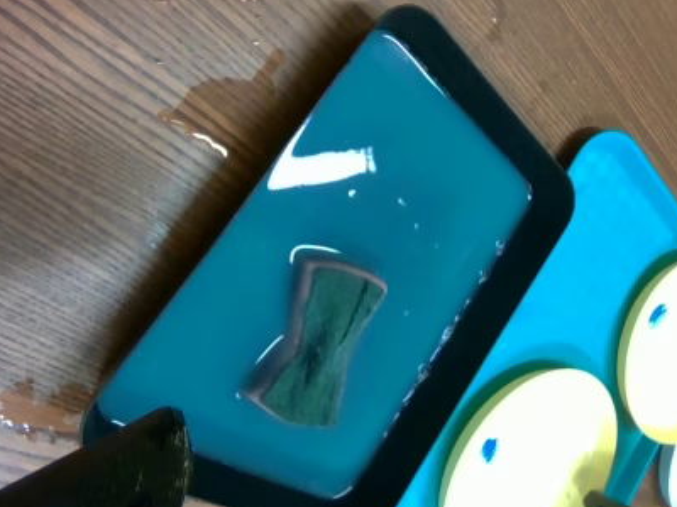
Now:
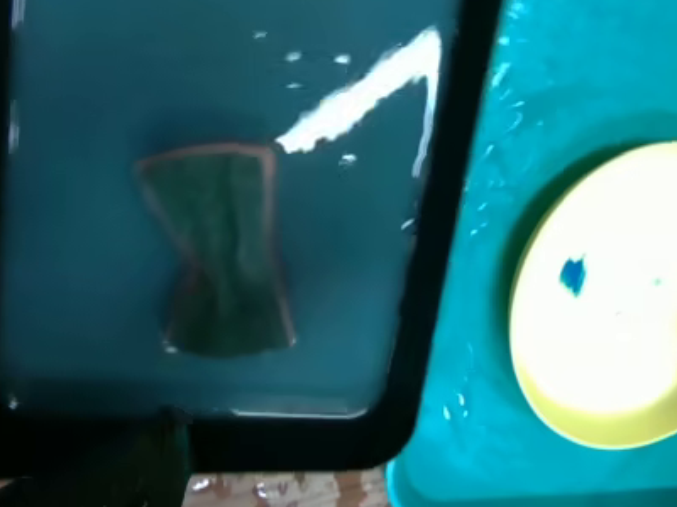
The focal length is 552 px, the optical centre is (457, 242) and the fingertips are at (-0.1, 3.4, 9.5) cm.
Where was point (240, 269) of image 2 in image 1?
[335, 359]
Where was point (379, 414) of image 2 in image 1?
[347, 503]
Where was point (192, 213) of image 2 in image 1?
[331, 311]
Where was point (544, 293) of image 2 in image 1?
[473, 455]
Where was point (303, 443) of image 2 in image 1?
[285, 504]
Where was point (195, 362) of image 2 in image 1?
[249, 413]
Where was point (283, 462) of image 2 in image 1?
out of view
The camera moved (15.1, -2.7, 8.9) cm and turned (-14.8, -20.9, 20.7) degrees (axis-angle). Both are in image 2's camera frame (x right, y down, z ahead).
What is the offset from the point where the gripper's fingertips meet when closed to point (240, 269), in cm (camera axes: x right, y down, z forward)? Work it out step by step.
Same point in image 1: (335, 359)
Lens distortion: small
With the camera's turn undone = (335, 359) rotated by (14.8, 20.9, -20.7) degrees = (559, 214)
Disparity in x = 559 - 240 = 319 px
Pixels from centre = 559 - 457 = 102 px
Depth = (focal length * move right - pixels from centre * move ahead) / disparity = (552 * 15.1 - 102 * 8.9) / 319 = (8335.2 - 907.8) / 319 = 7427.4 / 319 = 23.3 cm
Right of the camera = (x - centre x) * depth / focal length = (240 - 457) * 23.3 / 552 = -9.2 cm
Down from the camera = (y - centre y) * depth / focal length = (269 - 242) * 23.3 / 552 = 1.1 cm
From the fingertips = (right, down, depth) - fingertips = (-9.2, 1.1, 23.3) - (-0.1, 3.4, 9.5) = (-9.1, -2.3, 13.8) cm
Between the fingers? no
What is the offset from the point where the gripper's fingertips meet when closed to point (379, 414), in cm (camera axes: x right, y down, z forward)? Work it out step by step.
Same point in image 1: (347, 503)
Lens distortion: small
With the camera's turn undone = (347, 503) rotated by (14.8, 20.9, -20.7) degrees = (617, 334)
Disparity in x = 617 - 379 = 238 px
Pixels from centre = 617 - 457 = 160 px
Depth = (focal length * move right - pixels from centre * move ahead) / disparity = (552 * 15.1 - 160 * 8.9) / 238 = (8335.2 - 1424) / 238 = 6911.2 / 238 = 29.0 cm
Right of the camera = (x - centre x) * depth / focal length = (379 - 457) * 29.0 / 552 = -4.1 cm
Down from the camera = (y - centre y) * depth / focal length = (414 - 242) * 29.0 / 552 = 9.0 cm
From the fingertips = (right, down, depth) - fingertips = (-4.1, 9.0, 29.0) - (-0.1, 3.4, 9.5) = (-4.0, 5.6, 19.5) cm
Between the fingers? no
